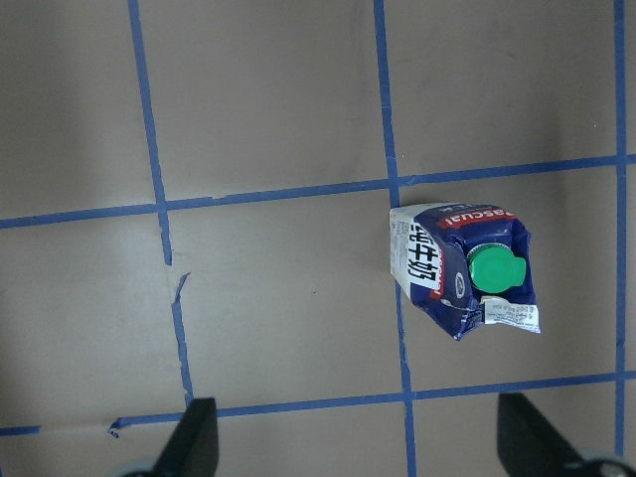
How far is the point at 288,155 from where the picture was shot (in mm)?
476

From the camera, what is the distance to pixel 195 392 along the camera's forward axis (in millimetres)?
520

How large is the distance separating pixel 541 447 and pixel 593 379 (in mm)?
481

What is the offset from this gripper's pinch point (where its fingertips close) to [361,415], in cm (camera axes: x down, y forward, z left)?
(14.3, 36.2, -3.5)

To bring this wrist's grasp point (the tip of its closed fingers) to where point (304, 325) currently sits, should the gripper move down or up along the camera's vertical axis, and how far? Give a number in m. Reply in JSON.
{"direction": "down", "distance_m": 0.037}

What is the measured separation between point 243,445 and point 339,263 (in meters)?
0.24

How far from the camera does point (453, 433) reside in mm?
525

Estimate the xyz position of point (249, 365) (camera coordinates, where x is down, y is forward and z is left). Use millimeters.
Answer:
(141, 514, 78)

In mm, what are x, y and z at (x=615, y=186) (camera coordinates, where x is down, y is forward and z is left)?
(-54, 479, -307)

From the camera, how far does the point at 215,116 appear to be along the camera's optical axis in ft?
1.54

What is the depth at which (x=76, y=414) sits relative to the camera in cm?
52.5

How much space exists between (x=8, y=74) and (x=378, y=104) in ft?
1.23

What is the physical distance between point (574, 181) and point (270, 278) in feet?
1.10

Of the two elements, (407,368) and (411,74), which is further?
(407,368)

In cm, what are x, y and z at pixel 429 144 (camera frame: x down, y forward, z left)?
(-9.6, 47.3, -11.2)

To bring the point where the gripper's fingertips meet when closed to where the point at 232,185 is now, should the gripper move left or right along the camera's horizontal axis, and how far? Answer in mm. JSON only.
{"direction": "left", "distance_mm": 103}

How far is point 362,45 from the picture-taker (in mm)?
458

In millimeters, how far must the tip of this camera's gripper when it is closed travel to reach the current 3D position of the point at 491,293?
183

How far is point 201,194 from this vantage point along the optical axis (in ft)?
1.58

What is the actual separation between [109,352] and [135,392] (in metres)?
0.05

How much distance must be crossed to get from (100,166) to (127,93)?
0.08m

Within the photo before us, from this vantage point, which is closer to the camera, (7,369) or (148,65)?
(148,65)

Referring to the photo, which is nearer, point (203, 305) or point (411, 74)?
point (411, 74)

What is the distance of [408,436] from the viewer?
0.53m

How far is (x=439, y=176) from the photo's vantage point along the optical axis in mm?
479
